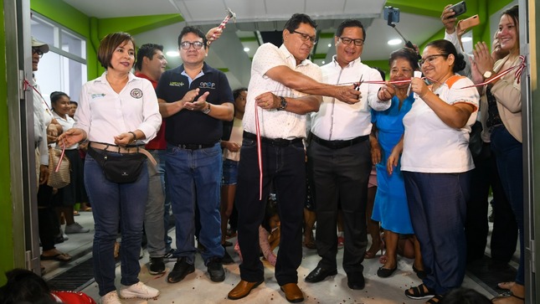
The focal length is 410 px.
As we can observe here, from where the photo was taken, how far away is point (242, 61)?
11.6 metres

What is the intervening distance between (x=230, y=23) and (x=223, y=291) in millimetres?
4775

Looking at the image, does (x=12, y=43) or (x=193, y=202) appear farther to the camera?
(x=193, y=202)

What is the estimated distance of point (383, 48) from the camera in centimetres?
1036

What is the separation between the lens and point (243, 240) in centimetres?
256

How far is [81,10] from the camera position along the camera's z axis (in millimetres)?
7414

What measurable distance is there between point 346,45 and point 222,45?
6459mm

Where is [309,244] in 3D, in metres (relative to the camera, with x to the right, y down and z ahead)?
(0.37, 0.87, 3.87)

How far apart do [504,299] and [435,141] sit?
0.97 meters

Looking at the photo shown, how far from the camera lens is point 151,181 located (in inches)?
123

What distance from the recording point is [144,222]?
10.7 ft

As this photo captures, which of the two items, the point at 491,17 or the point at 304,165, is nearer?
the point at 304,165

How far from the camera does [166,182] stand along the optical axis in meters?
3.61

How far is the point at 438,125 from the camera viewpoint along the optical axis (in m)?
2.27

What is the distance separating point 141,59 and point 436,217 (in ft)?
8.54

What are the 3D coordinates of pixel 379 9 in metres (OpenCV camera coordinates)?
(1.65, -2.14, 6.17)

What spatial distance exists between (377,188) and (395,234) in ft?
1.58

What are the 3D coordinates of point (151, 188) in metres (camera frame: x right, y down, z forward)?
(-0.90, 0.27, 3.13)

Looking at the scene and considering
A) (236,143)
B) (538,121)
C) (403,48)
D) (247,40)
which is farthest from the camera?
(247,40)

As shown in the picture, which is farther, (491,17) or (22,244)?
(491,17)

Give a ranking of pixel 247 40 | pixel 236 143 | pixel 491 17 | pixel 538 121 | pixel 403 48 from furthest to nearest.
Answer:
pixel 247 40, pixel 491 17, pixel 236 143, pixel 403 48, pixel 538 121

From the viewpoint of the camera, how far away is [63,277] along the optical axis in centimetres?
305

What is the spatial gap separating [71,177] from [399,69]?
364 cm
